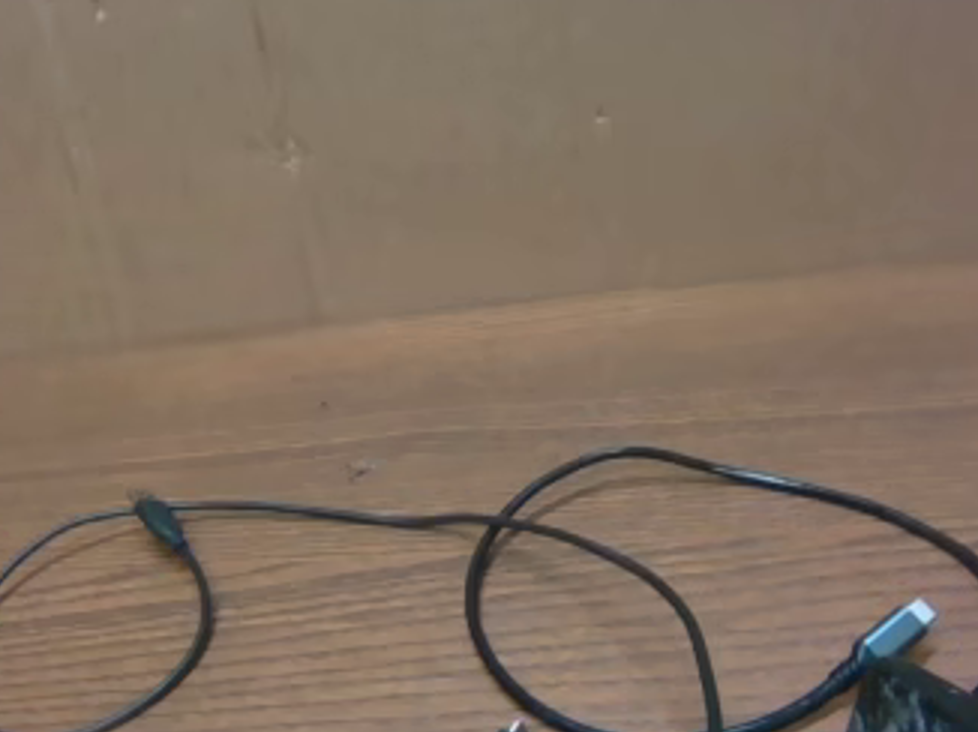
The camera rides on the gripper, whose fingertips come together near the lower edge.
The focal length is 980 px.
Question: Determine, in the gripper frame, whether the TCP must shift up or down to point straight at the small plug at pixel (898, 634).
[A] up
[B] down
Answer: [B] down

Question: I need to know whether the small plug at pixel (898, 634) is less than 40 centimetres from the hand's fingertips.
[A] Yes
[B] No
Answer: [A] Yes

